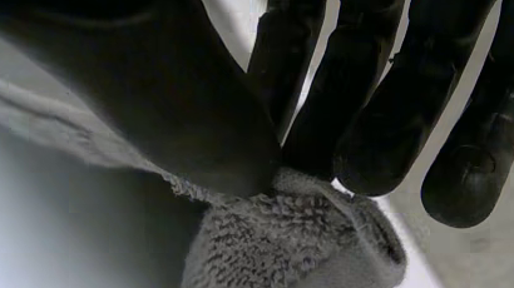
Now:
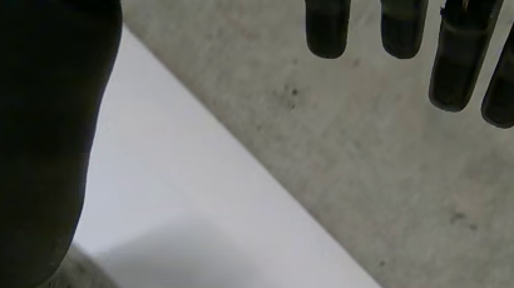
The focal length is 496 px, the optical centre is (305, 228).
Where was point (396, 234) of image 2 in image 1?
out of view
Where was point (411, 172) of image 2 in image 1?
out of view
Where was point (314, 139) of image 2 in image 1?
[490, 279]
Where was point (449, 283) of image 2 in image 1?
out of view
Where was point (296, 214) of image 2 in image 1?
out of view
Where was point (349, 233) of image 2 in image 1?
out of view
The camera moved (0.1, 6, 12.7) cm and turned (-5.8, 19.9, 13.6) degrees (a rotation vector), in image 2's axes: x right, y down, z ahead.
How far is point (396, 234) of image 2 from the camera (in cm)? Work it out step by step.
Match in image 1: out of view, so can't triangulate
Estimated depth ~ 50.1 cm
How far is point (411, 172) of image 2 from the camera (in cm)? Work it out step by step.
Match in image 1: out of view, so can't triangulate
Estimated depth ~ 48.2 cm
